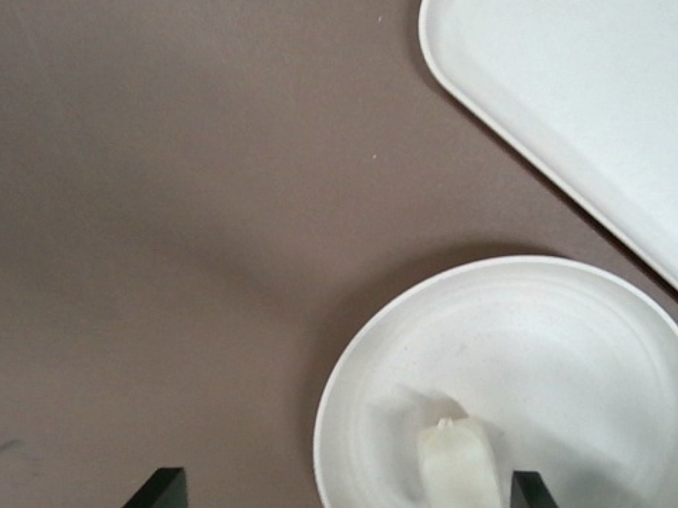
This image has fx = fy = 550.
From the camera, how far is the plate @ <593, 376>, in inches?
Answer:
approx. 10.9 in
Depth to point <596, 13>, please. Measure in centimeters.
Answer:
approx. 25.1 cm
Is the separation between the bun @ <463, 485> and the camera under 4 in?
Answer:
no
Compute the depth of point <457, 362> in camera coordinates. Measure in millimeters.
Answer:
approx. 281 mm
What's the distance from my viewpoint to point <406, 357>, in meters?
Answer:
approx. 0.282 m
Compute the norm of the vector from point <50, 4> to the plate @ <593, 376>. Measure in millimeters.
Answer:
approx. 317 mm
